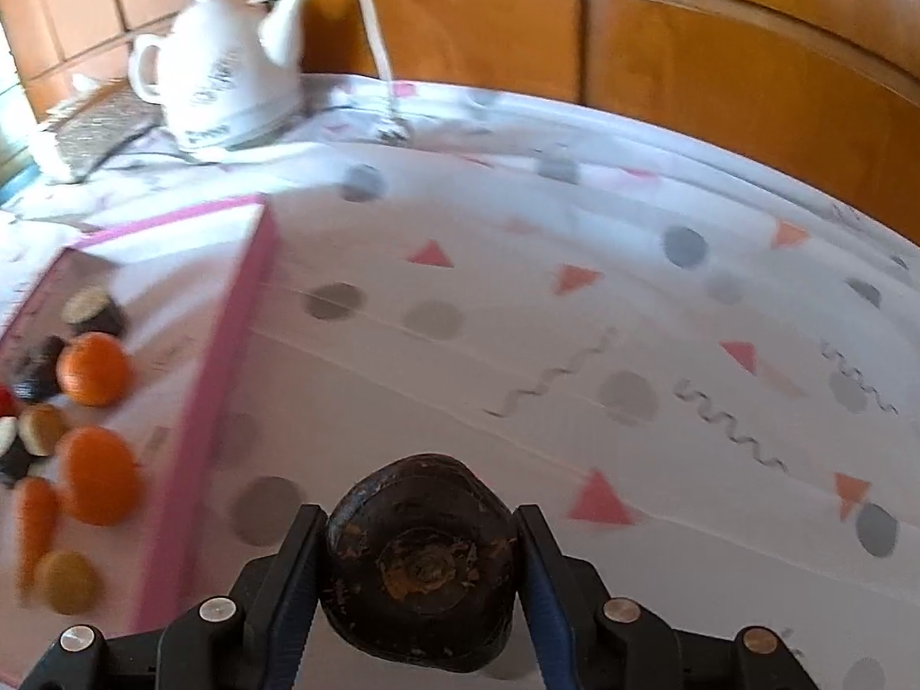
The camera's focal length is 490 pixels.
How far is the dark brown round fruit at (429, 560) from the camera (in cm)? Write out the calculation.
Physical span ≈ 4.1 cm
Endpoints: (324, 545), (516, 573)
Span in pixels = √((516 - 324)² + (573 - 545)²) = 194 px
Depth = focal length × physical span / span in pixels = 490 × 4.1 / 194 = 10.4 cm
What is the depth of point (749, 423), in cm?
19.2
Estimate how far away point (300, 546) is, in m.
0.094
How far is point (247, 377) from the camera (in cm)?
22.7
